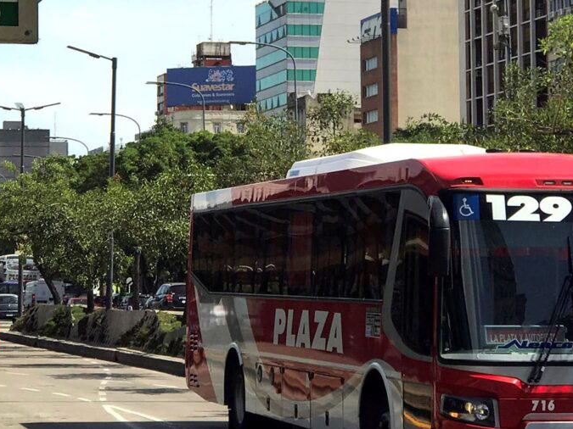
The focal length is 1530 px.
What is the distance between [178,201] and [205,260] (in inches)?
884

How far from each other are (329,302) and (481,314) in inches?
103

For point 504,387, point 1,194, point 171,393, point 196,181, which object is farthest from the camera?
point 1,194

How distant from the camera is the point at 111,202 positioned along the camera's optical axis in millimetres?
41401

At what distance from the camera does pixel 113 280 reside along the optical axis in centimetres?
4196

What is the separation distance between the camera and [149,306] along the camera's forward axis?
218 ft

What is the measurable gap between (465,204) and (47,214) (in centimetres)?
3202

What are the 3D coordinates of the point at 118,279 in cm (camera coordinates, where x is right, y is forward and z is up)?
(-482, 4384, -186)

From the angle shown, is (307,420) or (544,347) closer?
(544,347)

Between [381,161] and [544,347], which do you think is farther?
[381,161]

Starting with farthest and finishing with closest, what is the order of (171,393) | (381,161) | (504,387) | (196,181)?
1. (196,181)
2. (171,393)
3. (381,161)
4. (504,387)

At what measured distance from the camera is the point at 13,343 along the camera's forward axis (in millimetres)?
42594

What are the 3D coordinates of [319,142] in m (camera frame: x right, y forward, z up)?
(0.74, 34.28, 1.62)

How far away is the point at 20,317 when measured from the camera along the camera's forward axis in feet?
156

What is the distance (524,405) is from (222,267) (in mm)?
6515

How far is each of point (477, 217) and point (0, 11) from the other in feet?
12.4

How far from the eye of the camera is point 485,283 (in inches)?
430

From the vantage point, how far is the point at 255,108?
32.7 meters

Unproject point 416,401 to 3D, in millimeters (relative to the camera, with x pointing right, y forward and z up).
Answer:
(940, 11174, -1357)

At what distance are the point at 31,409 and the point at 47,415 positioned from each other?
3.34ft

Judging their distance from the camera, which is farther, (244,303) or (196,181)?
(196,181)

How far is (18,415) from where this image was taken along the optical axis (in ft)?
58.5

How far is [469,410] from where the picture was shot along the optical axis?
1064 centimetres
